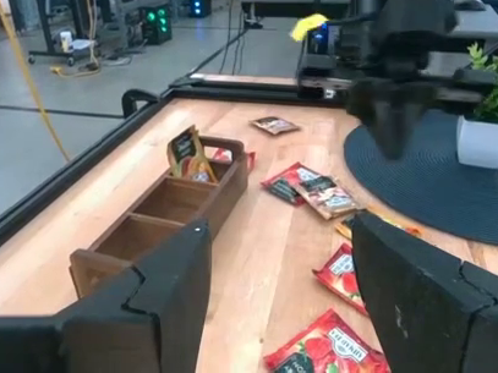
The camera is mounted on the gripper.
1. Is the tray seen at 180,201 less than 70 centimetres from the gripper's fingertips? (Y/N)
Y.
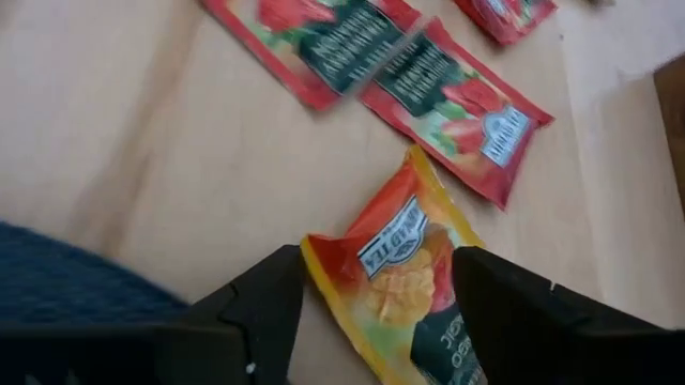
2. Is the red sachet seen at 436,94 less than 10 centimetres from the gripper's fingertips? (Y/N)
Y.
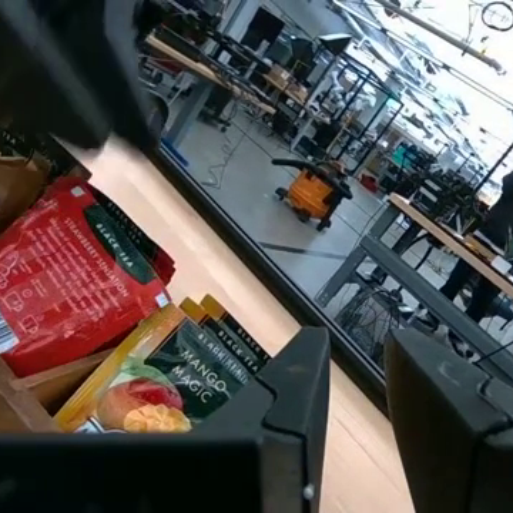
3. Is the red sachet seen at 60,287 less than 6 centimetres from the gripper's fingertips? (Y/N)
N.
